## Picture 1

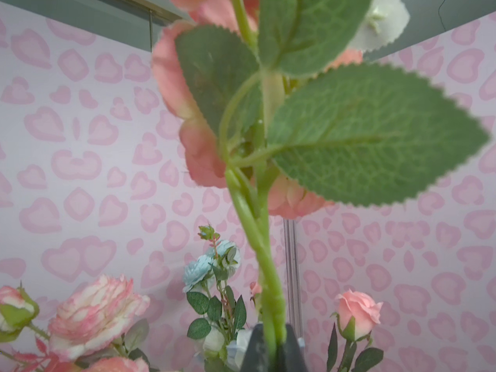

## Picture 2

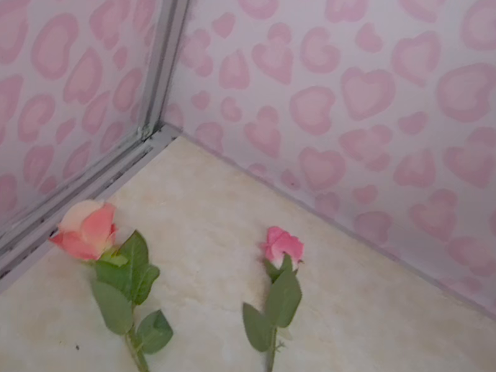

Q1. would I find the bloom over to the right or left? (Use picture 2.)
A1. Left.

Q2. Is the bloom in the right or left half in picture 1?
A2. Left.

